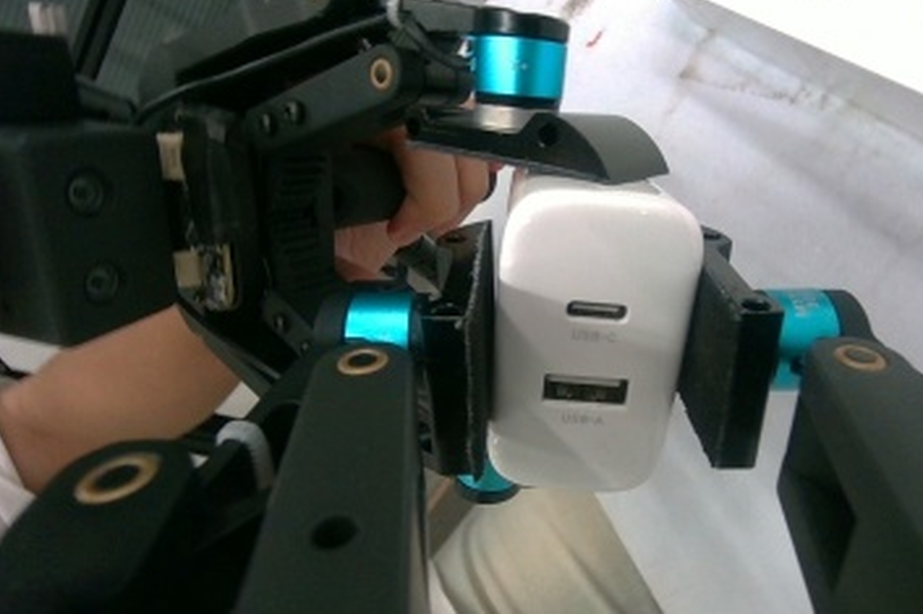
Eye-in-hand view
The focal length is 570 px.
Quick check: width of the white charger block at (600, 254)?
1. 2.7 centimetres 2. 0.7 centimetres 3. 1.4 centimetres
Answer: 1. 2.7 centimetres
